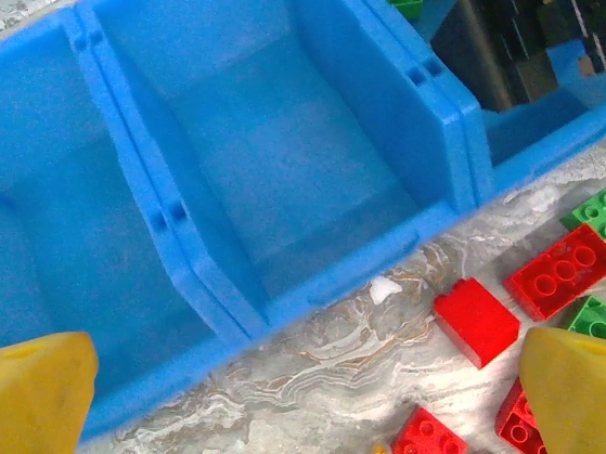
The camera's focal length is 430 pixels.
Query: do i go right to grab the bright blue three-compartment plastic tray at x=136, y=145? Yes or no?
Result: no
Query: The red lego at x=478, y=323, left of the hand or right of it?
Result: right
Query: Still short of the red lego at x=478, y=323 after the jaws advance 60 millimetres straight ahead? Yes or no?
Result: yes
Query: How far in the gripper's pointing direction does the bright blue three-compartment plastic tray lie beyond the fingertips? No need to be exact. Say it as you would aloud.
Result: one hundred forty-six millimetres
